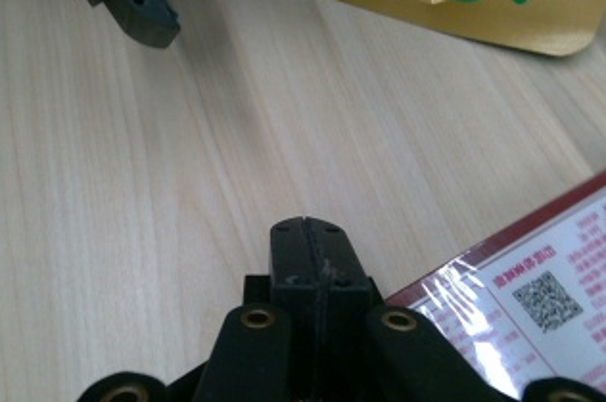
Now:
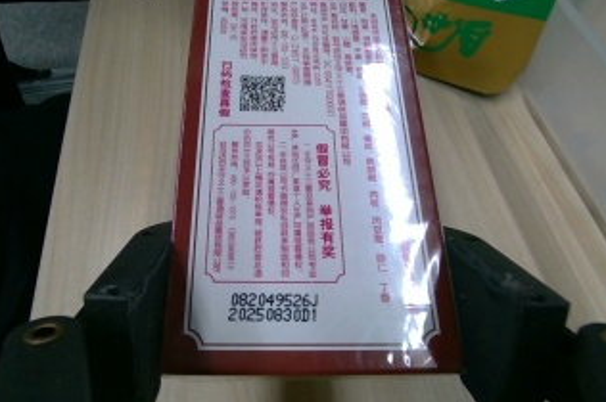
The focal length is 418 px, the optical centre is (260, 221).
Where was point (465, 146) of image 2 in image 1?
[545, 135]
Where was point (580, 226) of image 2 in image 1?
out of view
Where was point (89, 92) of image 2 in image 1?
[4, 125]
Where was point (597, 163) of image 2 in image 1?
out of view
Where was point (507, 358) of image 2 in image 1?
on the gripper
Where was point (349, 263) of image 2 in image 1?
out of view
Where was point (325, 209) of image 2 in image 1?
out of view
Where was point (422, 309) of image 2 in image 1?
out of view
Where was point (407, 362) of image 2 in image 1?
out of view
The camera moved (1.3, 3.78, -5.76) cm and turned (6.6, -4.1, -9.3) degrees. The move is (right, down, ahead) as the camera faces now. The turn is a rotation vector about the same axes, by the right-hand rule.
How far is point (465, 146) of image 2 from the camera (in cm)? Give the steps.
In image 1: (545, 135)
Lens distortion: small
Without the rotation = (545, 135) rotated by (-6.6, 4.1, 9.3) degrees = (594, 232)
Shift in x = 594 - 465 = 129 px
Pixels from centre = 594 - 260 = 334 px
Depth = (focal length * move right - pixels from centre * move ahead) / shift = (418 * 1.3 - 334 * (-5.76)) / 129 = (543.4 - (-1923.84)) / 129 = 2467.24 / 129 = 19.1 cm
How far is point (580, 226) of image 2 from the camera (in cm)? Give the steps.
In image 1: out of view, so can't triangulate
Depth by eye ~ 16.6 cm
